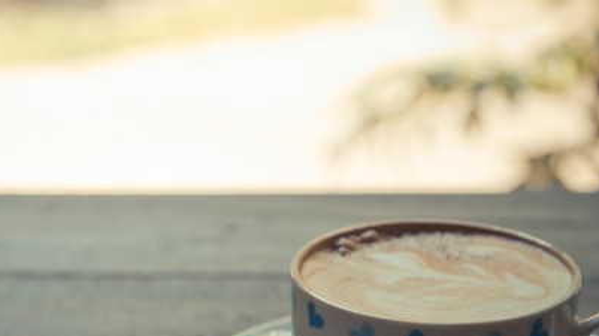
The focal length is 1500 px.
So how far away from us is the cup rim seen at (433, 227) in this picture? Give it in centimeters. 48.0 centimeters
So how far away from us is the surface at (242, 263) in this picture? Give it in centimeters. 61.8 centimeters
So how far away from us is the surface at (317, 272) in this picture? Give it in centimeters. 44.5 centimeters
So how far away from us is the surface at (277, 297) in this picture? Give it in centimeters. 57.8 centimeters
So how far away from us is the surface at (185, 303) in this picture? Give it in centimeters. 57.8 centimeters
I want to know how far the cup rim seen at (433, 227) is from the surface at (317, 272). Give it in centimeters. 5.5 centimeters
